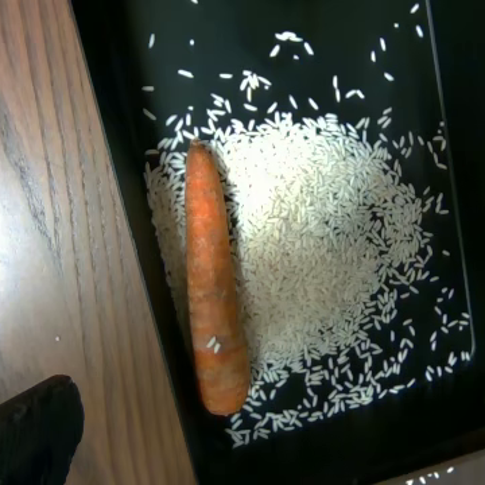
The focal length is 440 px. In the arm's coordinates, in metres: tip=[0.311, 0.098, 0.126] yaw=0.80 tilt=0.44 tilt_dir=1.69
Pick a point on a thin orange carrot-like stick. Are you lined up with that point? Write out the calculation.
Thin orange carrot-like stick: pixel (213, 284)
Where the gripper would land: (210, 287)
Gap right in the picture: about 0.001 m
Gap up in the picture: about 0.001 m
Picture right, in the arm's axes = (cos(yaw), sin(yaw)) = (cos(0.80), sin(0.80)) = (0.697, 0.717)
Picture up, in the arm's axes = (-sin(yaw), cos(yaw)) = (-0.717, 0.697)
Move = gap right * picture right + gap up * picture up = 0.001 * (0.697, 0.717) + 0.001 * (-0.717, 0.697) = (0.000, 0.001) m
Goal = tip + move = (0.311, 0.098) + (0.000, 0.001) = (0.311, 0.099) m
Distance to move = sqrt(0.000^2 + 0.001^2) = 0.001 m
Lined up (within 0.02 m)? 0.001 < 0.02, so yes
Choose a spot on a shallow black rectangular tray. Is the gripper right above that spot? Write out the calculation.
Shallow black rectangular tray: pixel (474, 243)
Where the gripper would land: (210, 287)
Gap right in the picture: about 0.154 m
Gap up in the picture: about 0.015 m
Picture right, in the arm's axes = (cos(yaw), sin(yaw)) = (cos(0.80), sin(0.80)) = (0.697, 0.717)
Picture up, in the arm's axes = (-sin(yaw), cos(yaw)) = (-0.717, 0.697)
Move = gap right * picture right + gap up * picture up = 0.154 * (0.697, 0.717) + 0.015 * (-0.717, 0.697) = (0.097, 0.121) m
Goal = tip + move = (0.311, 0.098) + (0.097, 0.121) = (0.408, 0.219) m
Distance to move = sqrt(0.097^2 + 0.121^2) = 0.155 m
Lined up (within 0.02 m)? 0.155 >= 0.02, so no
